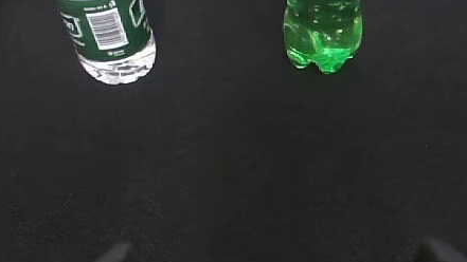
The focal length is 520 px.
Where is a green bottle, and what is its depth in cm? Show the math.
Pixel: (326, 2)
Opposite edges: (285, 6), (362, 6)
Size in the image = 362 - 285 = 77 px
True size ~ 5.8 cm
Distance = focal length * true size / size in the image = 520 * 5.8 / 77 = 39.2 cm
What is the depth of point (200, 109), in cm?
39.3
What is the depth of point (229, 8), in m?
0.47
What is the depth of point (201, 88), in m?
0.41
